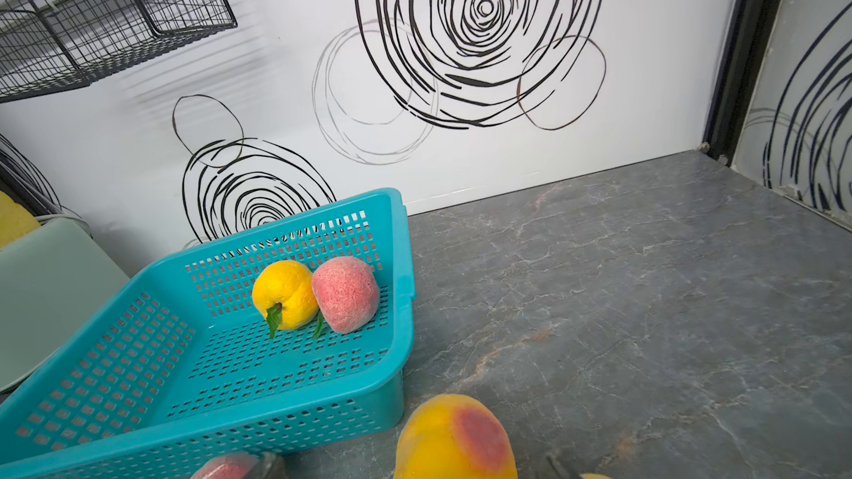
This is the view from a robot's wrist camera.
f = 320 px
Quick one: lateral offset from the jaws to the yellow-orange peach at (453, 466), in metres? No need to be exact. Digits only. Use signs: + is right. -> 0.02
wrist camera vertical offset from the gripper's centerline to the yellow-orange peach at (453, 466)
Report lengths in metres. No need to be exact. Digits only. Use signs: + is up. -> -0.08
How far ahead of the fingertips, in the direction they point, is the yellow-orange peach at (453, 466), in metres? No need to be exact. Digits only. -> 0.04
